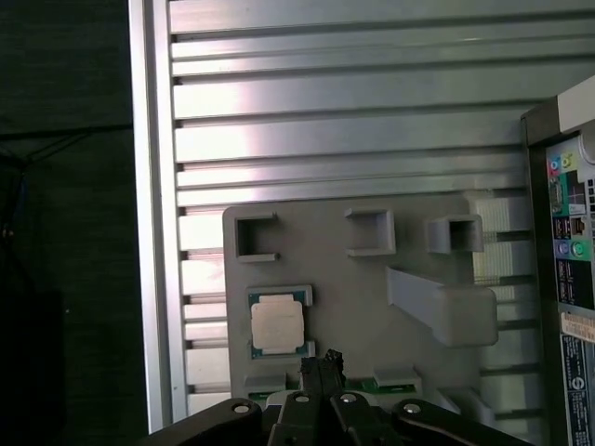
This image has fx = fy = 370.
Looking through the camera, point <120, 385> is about 1156 mm away.
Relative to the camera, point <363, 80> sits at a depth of 333 mm.
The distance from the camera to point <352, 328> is 322 mm.
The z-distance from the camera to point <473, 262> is 329 mm.
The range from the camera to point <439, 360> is 322 mm.
